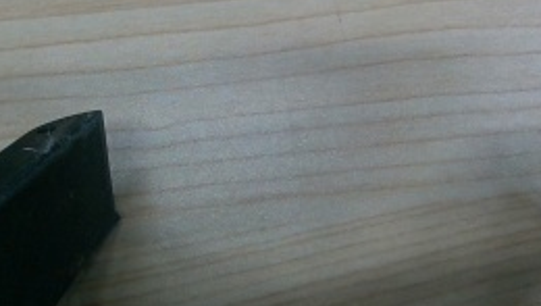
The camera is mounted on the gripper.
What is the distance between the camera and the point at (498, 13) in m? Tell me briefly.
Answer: Somewhere near 0.112m.
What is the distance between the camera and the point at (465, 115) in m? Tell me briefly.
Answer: Somewhere near 0.103m.
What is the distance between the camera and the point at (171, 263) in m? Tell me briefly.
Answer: Somewhere near 0.095m.
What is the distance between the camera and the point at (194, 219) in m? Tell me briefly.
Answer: Somewhere near 0.097m.
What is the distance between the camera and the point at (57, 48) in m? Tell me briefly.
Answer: Somewhere near 0.113m.
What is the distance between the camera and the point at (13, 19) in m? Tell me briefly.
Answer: Somewhere near 0.117m.
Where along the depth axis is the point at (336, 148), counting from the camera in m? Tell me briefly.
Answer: Somewhere near 0.101m.
